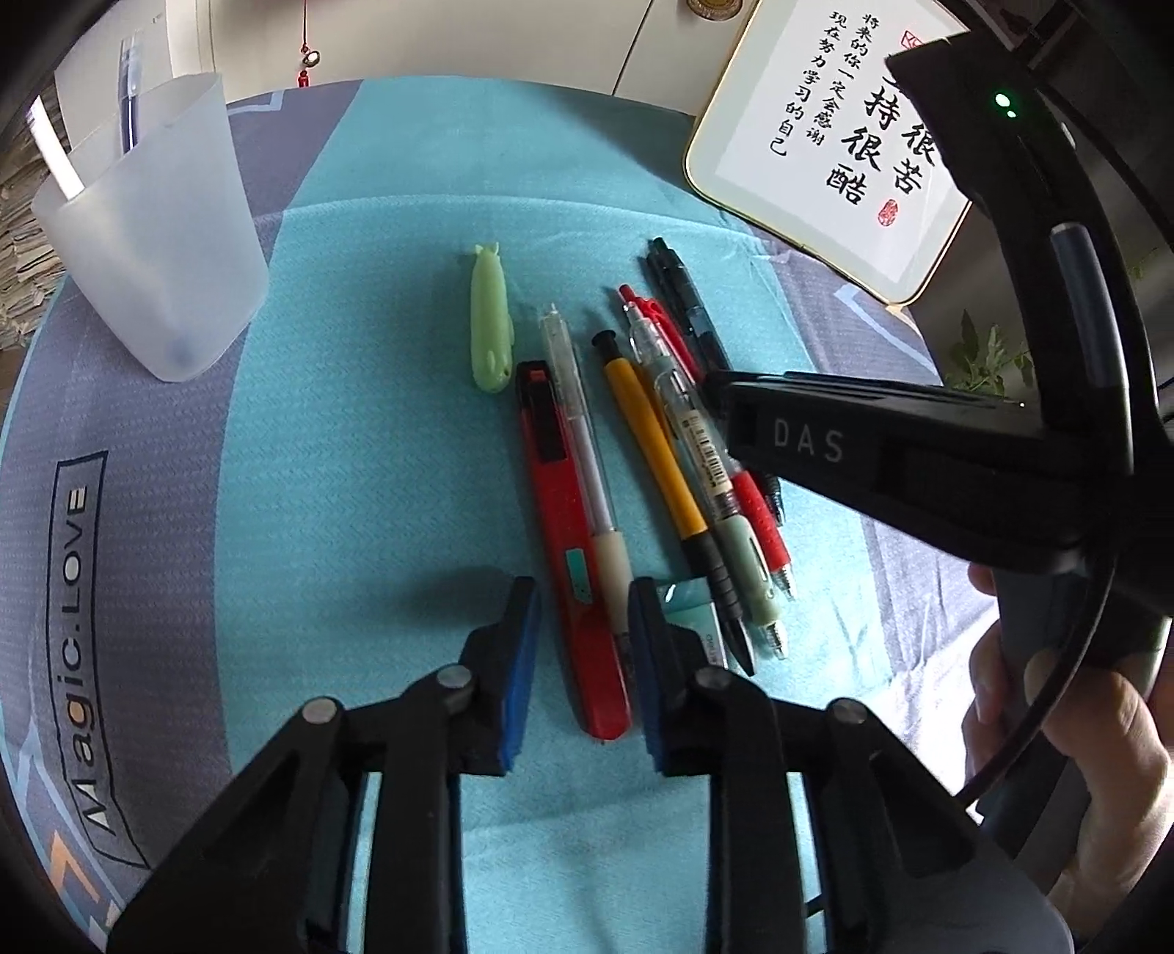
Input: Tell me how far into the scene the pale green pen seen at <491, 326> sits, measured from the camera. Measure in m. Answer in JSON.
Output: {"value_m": 0.144}
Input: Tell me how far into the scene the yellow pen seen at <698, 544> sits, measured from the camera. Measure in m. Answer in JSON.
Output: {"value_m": 0.145}
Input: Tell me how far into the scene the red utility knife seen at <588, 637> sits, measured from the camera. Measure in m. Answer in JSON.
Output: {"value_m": 0.125}
